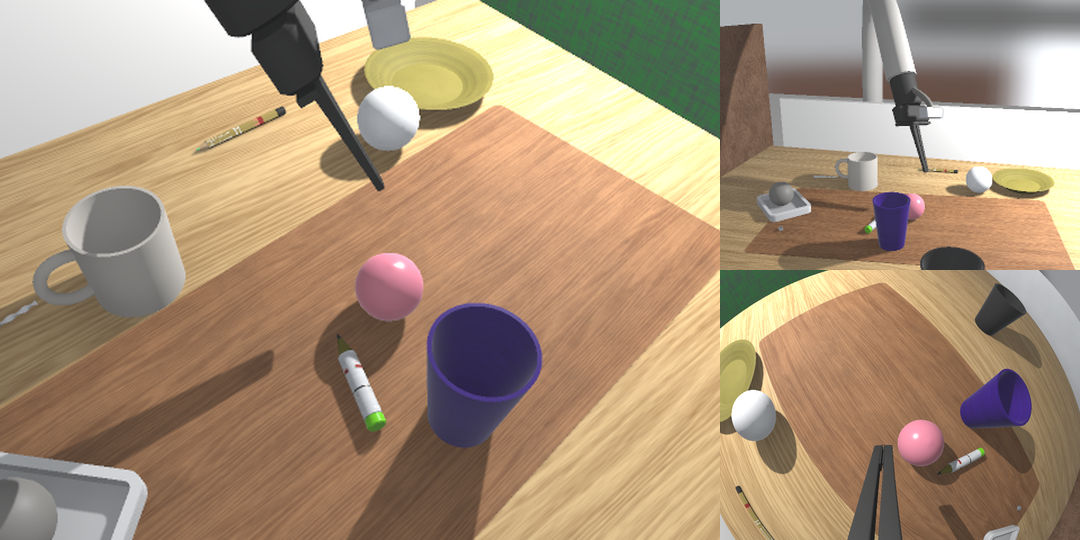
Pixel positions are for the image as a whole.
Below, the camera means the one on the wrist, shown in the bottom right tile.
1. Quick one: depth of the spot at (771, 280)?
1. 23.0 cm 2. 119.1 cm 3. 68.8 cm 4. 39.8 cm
1.
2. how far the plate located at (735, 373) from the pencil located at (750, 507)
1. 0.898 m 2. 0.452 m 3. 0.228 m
3.
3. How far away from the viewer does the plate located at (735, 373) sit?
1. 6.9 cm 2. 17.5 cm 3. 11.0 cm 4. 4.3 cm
2.
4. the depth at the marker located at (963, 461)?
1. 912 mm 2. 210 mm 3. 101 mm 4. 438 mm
2.
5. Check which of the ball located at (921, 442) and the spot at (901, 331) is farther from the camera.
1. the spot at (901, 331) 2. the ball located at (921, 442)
1.
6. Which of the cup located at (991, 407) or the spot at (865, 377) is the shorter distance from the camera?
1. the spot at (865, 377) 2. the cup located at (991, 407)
2.
